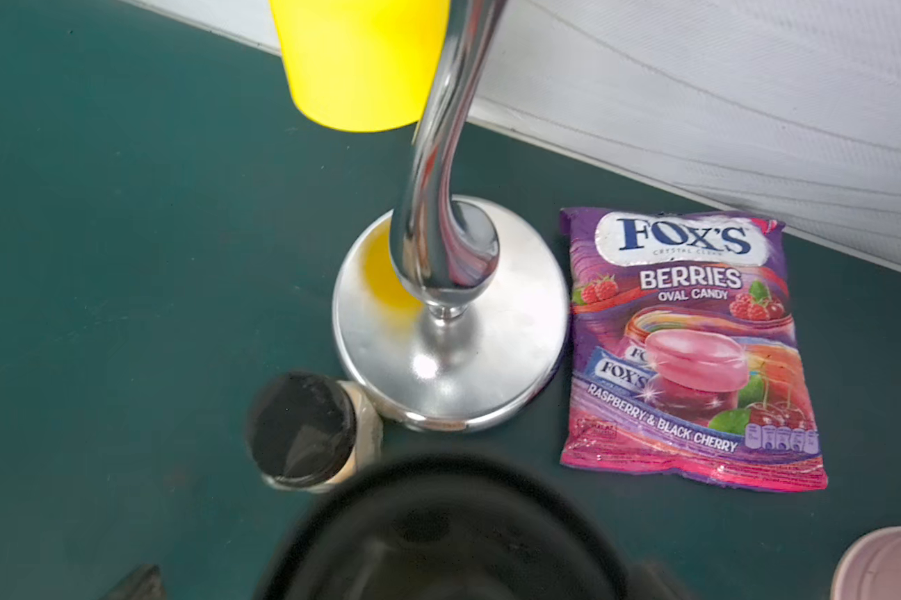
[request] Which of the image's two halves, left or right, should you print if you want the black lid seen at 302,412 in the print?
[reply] left
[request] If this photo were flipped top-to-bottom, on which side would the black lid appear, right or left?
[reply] left
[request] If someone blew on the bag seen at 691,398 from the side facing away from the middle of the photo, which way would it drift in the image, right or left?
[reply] left
